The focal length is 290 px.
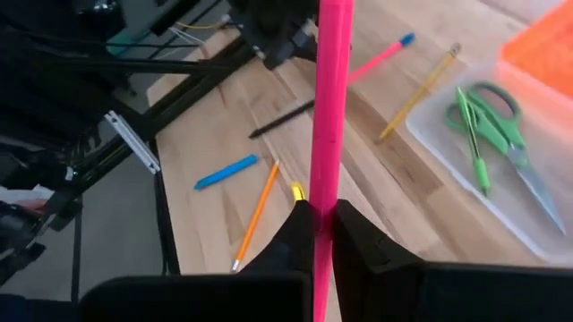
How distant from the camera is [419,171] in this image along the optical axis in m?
0.37

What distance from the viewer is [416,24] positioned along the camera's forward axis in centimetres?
47.2

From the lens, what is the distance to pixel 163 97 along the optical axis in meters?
0.69

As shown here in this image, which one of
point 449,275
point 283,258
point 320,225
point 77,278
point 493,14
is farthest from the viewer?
point 77,278

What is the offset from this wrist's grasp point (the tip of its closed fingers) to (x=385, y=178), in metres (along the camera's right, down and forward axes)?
(0.115, 0.003, 0.277)

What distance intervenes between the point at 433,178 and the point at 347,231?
326 mm

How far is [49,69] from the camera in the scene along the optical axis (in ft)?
1.59

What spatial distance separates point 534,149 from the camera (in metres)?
0.32

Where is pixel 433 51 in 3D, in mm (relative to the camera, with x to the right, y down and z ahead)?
(216, -168, 436)

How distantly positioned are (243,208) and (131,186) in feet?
6.50

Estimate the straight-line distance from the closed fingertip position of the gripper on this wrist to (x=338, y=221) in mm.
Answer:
25

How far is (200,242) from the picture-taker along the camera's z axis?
480 millimetres

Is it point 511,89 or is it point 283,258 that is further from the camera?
point 511,89

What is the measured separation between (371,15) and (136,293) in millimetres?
592

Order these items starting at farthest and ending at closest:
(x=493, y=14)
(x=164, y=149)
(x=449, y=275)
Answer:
(x=164, y=149) → (x=493, y=14) → (x=449, y=275)

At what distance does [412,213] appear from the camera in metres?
0.35

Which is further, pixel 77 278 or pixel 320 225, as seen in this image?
pixel 77 278

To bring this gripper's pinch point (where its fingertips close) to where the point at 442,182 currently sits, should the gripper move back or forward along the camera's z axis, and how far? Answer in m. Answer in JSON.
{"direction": "forward", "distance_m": 0.243}

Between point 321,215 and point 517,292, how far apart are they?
0.06 metres

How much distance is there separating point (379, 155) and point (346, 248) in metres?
0.35

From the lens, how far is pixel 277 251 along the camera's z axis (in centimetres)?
6.5

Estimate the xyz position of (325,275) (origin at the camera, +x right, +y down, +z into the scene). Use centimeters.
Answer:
(1.2, 4.0, 10.0)

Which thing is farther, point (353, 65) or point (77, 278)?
point (77, 278)

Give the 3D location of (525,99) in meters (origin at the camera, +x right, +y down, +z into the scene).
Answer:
(0.281, -0.075, 0.343)

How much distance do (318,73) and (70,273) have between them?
259.7cm

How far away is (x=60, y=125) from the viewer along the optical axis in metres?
2.63

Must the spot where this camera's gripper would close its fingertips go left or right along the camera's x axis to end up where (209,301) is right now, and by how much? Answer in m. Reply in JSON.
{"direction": "left", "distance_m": 0.020}
